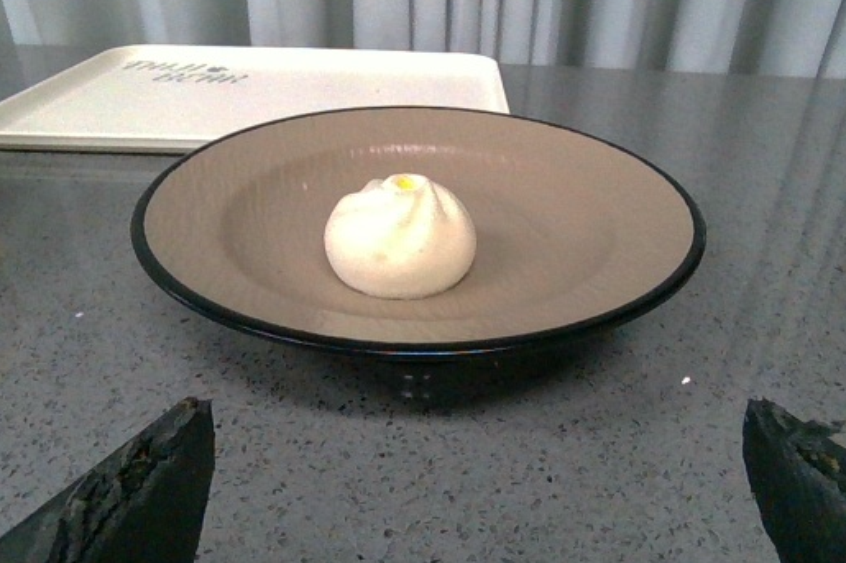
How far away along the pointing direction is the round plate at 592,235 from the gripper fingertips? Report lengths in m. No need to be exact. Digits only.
0.17
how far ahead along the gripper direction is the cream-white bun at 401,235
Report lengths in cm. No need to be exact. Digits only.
13
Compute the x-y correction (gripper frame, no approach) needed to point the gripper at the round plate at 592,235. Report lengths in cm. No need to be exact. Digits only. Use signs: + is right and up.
(7, -5)
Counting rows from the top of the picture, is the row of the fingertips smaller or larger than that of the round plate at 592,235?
larger
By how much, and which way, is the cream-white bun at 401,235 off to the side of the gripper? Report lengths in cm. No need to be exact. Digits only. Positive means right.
-1
